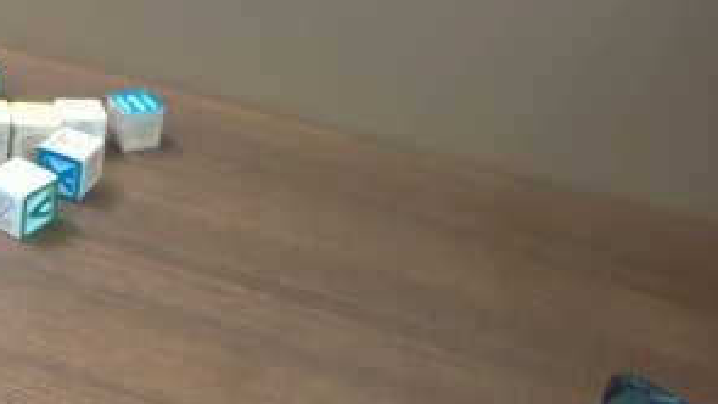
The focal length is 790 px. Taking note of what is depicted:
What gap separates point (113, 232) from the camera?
17.27 inches

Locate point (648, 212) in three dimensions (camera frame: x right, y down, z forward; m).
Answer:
(0.217, 0.006, 0.658)

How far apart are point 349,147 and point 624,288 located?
0.690 ft

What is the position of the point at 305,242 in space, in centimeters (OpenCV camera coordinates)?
(-3.4, 2.4, 48.8)

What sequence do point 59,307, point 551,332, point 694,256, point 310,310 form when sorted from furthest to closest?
point 694,256 > point 551,332 > point 310,310 > point 59,307

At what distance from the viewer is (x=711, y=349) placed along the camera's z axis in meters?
0.512

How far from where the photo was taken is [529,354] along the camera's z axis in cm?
45.6

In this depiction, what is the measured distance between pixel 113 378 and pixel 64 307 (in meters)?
0.053

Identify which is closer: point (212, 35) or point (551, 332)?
point (551, 332)

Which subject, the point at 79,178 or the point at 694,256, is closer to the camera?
the point at 79,178

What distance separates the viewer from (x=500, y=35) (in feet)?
1.996

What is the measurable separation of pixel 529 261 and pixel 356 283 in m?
0.135

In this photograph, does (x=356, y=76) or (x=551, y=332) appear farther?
(x=356, y=76)

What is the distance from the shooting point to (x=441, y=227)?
55.0cm

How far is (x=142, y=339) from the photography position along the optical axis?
1.225ft

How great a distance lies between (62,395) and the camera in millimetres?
330

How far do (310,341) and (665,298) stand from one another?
260mm

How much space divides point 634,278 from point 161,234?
0.312 metres

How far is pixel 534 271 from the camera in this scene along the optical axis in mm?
532

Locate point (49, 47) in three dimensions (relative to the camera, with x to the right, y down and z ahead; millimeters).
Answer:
(-258, -128, 621)

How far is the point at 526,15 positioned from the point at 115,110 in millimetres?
308

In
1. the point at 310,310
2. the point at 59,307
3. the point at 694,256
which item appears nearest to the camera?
the point at 59,307

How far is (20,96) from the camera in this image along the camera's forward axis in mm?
555
